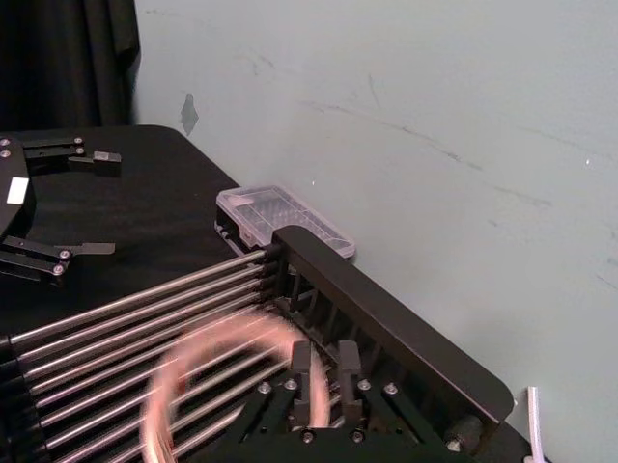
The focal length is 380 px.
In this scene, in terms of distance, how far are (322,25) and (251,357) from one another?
12.81 inches

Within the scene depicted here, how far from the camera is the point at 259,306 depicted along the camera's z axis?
35.4cm

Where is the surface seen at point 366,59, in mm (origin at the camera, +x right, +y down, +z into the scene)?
(51, -163, 347)

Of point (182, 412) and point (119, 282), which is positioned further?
point (119, 282)

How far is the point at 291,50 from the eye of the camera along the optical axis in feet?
1.40

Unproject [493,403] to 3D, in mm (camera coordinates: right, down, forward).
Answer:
(106, 96, 218)

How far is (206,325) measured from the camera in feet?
1.04

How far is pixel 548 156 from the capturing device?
249 millimetres

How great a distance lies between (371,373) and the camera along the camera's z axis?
0.28 metres

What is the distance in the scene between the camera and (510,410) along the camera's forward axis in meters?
0.21

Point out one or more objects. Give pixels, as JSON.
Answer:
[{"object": "blurred ring", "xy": [218, 381]}]

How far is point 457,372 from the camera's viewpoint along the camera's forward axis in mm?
233

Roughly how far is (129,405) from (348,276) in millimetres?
178

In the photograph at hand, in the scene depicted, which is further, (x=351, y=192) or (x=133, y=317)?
(x=351, y=192)

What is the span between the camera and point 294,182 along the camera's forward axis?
1.562 feet

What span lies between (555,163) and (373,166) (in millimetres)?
159

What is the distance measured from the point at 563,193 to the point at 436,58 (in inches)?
5.43

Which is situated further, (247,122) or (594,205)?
(247,122)
